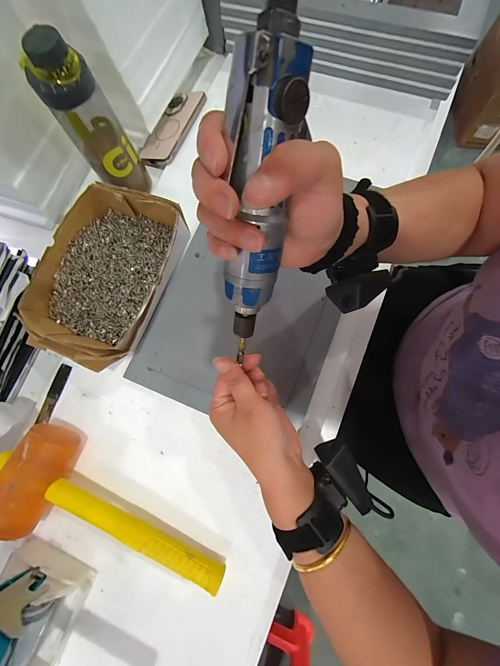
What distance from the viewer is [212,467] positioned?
366 millimetres

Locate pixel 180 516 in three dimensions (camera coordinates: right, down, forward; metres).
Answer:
(-0.092, 0.241, 0.358)

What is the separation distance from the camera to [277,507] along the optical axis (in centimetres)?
23.9

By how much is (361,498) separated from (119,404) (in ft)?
1.087

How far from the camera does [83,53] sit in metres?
0.383

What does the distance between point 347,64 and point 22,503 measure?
85.1 cm

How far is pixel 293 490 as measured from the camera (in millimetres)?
233

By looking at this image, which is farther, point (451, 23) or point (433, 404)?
point (451, 23)

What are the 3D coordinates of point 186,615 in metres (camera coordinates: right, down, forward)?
(-0.079, 0.353, 0.339)

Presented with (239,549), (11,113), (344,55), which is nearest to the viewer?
(239,549)

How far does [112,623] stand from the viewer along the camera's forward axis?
0.336 meters

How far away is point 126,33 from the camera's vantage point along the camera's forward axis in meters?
0.465

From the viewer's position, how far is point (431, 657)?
0.718 ft

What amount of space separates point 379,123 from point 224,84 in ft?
1.035

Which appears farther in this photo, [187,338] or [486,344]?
[187,338]

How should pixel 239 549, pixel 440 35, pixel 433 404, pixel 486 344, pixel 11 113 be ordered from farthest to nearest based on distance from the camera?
pixel 440 35
pixel 11 113
pixel 239 549
pixel 433 404
pixel 486 344

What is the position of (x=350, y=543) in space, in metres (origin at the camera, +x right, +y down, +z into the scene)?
(0.093, 0.194, 0.250)

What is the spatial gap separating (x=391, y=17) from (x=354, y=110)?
11.9 cm

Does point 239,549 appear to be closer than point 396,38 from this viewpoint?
Yes

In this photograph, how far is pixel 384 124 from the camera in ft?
1.584

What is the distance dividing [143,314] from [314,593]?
345 millimetres

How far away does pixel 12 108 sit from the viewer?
380 millimetres

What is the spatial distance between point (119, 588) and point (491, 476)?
1.430 ft
